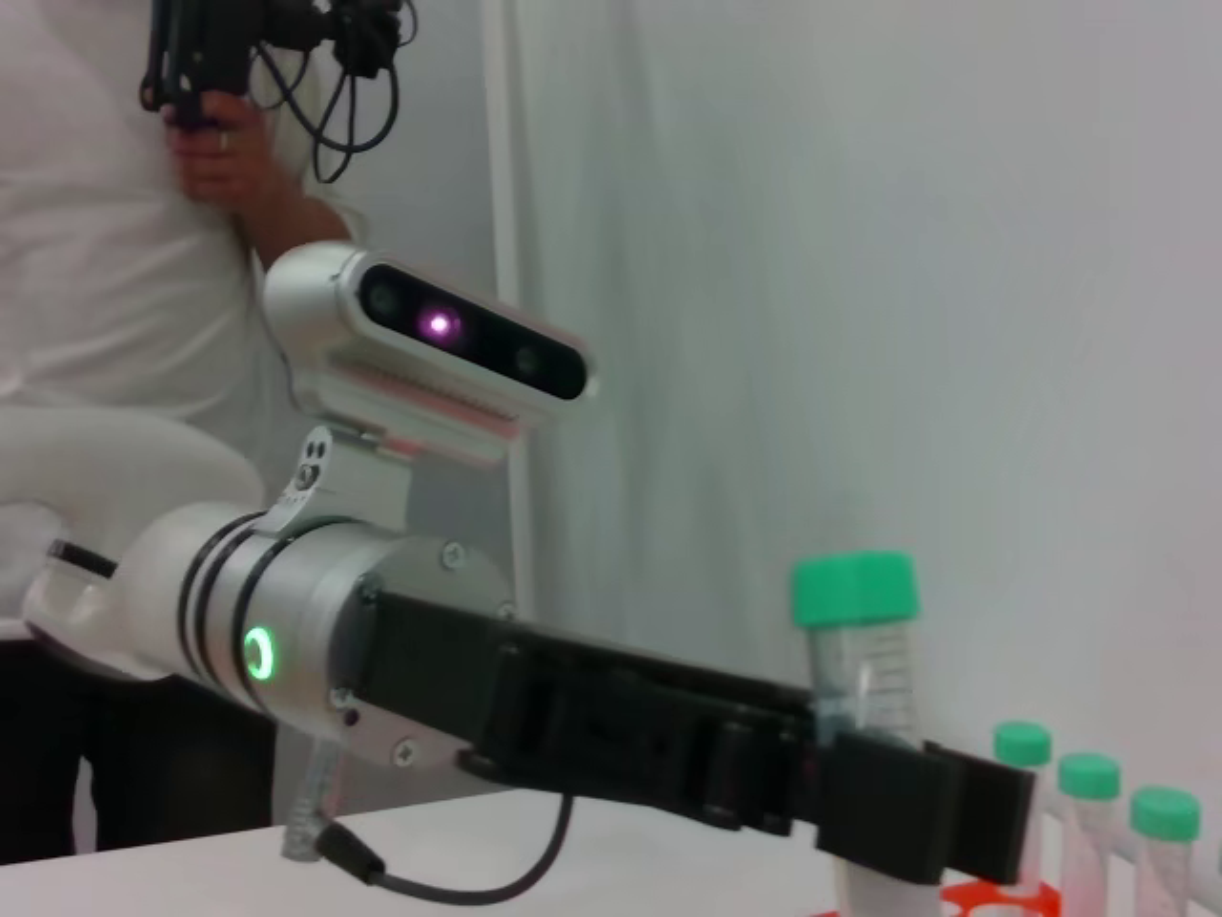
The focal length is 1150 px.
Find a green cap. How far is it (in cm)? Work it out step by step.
Pixel: (1165, 812)
Endpoints: (1165, 788), (1165, 839)
Size in pixels = 839 - 788 = 51 px
Actual size: about 1.8 cm
Depth = focal length * actual size / size in pixels = 1150 * 1.8 / 51 = 40.6 cm
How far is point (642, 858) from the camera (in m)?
0.626
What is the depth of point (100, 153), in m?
0.889
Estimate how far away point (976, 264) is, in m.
0.737
